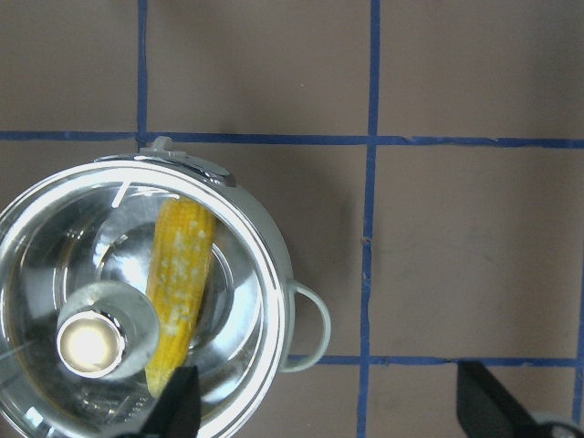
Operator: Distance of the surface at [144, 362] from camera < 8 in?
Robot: no
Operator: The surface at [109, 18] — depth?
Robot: around 43.6 cm
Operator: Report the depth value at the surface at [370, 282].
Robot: around 45.4 cm
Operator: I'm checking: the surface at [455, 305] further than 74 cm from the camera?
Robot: no
